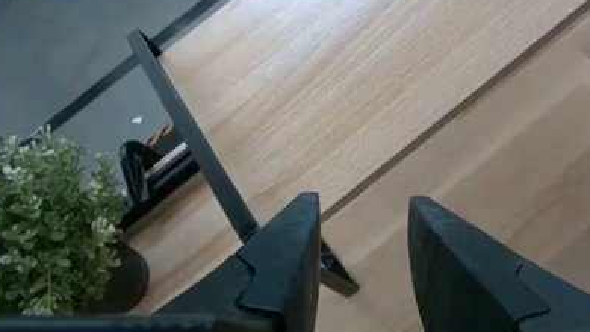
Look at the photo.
The estimated depth of pixel (129,132) from the camera is 1830 millimetres.
Of pixel (277,191) and pixel (44,176), the one nearer the lens is pixel (277,191).
Comparing pixel (503,26) and pixel (586,94), the smaller distance from the camera belongs to pixel (503,26).
In this image, the depth of pixel (35,158) is roughly 356 millimetres.
Looking through the camera, pixel (499,20) is about 283 millimetres away.
The vector from pixel (129,132) to pixel (586,94) has a length of 1671 millimetres.
A string stretched from pixel (503,26) to pixel (499,20) would measure 5 millimetres.
The segment joining pixel (35,158) and pixel (277,191) has a length of 184 millimetres.
